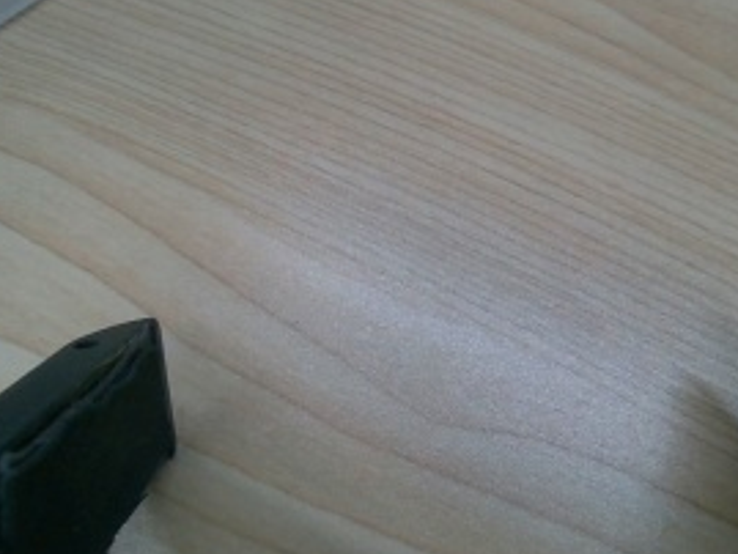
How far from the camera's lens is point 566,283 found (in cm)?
10.6

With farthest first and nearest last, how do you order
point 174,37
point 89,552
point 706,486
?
point 174,37 → point 706,486 → point 89,552

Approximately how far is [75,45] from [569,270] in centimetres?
12.1

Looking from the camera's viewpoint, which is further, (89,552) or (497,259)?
(497,259)

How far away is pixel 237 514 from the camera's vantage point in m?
0.091

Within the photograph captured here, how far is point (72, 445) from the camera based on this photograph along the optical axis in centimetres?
6.2

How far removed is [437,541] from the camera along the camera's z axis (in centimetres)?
8.7

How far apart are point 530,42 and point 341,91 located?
0.149 ft

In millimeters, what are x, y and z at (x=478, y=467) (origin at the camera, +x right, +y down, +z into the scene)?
(17, 30, 92)

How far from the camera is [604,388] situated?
0.317 feet

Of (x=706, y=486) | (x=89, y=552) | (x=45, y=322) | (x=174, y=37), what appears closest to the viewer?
(x=89, y=552)

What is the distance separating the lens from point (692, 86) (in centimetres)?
12.7

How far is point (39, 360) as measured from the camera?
0.343ft

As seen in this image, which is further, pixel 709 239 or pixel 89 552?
pixel 709 239

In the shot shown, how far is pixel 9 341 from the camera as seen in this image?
0.350 feet

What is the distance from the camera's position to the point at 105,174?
4.87 inches

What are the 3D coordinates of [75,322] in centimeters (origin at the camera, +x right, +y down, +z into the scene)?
(-5.1, 0.8, 10.8)

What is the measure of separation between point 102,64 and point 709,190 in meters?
0.133

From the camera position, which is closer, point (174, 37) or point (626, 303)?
point (626, 303)

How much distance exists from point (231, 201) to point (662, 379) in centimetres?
8.5

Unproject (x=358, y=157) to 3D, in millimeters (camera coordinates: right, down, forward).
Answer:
(-2, -24, 122)

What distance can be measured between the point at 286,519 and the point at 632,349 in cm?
6.3
